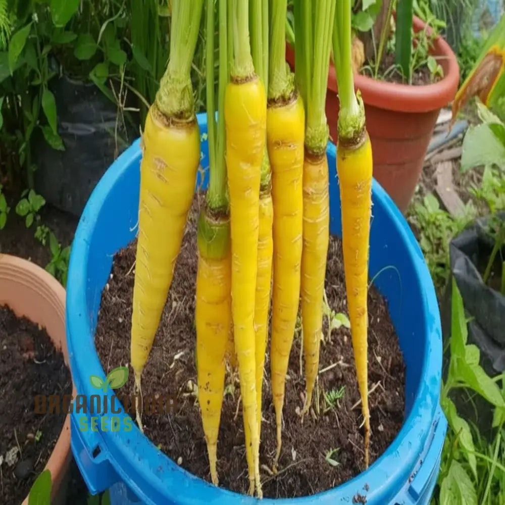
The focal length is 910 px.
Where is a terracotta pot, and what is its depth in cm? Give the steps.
Position in the image: (398, 119)
Edges: (386, 190), (417, 17)
Size in the image = √((417 - 386)² + (190 - 17)²) = 176 px
Physical size ≈ 27.4 cm
Distance = focal length × physical size / size in the image = 910 × 27.4 / 176 = 141.7 cm
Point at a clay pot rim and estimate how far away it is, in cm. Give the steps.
Position in the image: (407, 91)
Edges: (289, 62), (459, 79)
Size in the image = √((459 - 289)² + (79 - 62)²) = 171 px
Physical size ≈ 25.6 cm
Distance = focal length × physical size / size in the image = 910 × 25.6 / 171 = 136.2 cm
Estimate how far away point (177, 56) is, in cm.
75.2
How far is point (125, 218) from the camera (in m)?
1.121
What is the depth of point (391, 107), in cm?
137.2
